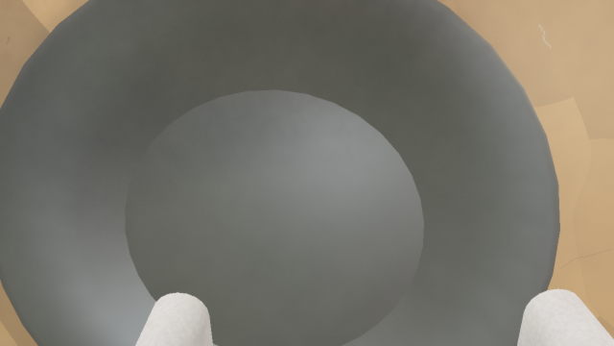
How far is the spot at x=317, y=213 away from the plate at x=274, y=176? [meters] 0.025 m
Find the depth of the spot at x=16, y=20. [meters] 0.179 m
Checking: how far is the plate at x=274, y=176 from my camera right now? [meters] 0.195 m
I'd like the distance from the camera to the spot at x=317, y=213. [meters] 0.200 m
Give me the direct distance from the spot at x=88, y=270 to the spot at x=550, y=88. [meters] 0.208 m
